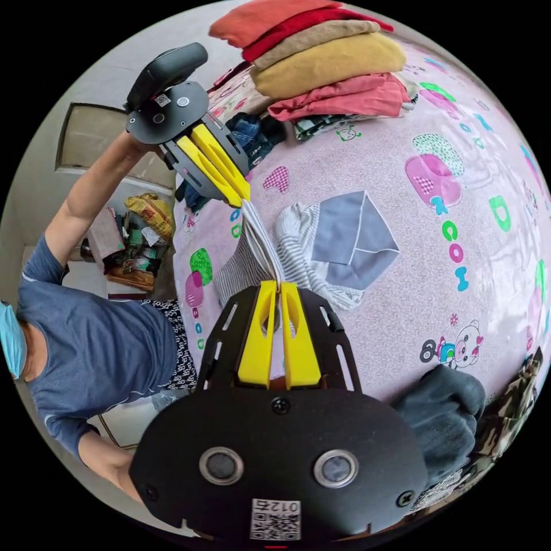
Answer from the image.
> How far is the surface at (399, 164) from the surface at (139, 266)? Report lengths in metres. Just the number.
3.300
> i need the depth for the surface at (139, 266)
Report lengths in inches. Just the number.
86.4
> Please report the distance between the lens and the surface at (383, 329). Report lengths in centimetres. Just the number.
29.3
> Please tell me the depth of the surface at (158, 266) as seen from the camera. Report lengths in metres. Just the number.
2.547
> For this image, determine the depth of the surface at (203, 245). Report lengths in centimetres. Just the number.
56.6
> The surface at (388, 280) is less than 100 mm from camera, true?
No
